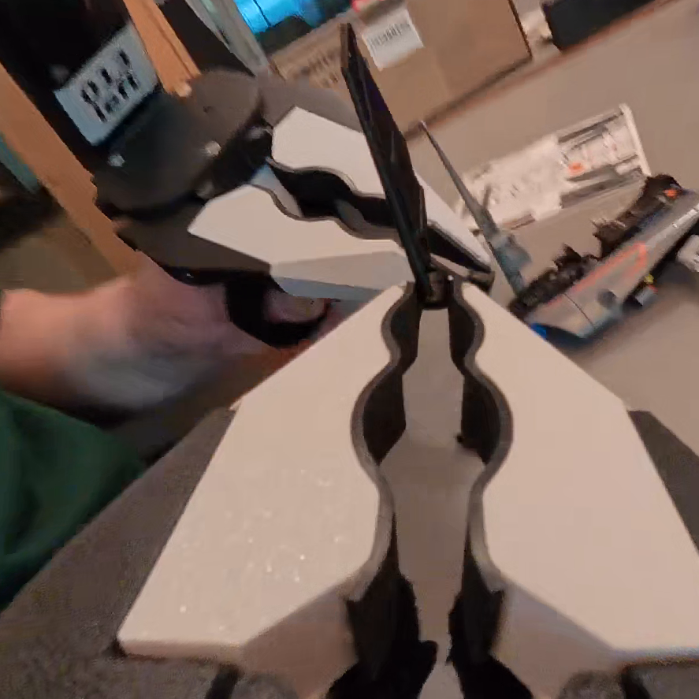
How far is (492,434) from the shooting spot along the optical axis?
9.7 cm

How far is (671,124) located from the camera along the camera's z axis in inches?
16.75

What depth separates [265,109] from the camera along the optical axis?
252 millimetres

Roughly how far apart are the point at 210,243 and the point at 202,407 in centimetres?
22.7

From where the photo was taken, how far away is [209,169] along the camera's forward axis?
9.52 inches

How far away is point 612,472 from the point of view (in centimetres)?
8.0

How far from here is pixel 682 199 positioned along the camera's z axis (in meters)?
0.28

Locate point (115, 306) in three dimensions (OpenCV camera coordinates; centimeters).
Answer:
(-11.8, -2.2, 35.0)

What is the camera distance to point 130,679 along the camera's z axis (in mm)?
64

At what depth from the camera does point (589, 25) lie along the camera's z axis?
27.65 inches

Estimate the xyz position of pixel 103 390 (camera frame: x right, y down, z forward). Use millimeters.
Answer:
(-138, 24, 389)

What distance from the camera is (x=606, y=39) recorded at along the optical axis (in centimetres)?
68.9

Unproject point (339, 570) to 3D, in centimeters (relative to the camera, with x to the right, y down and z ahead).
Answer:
(-0.1, 2.5, 7.1)
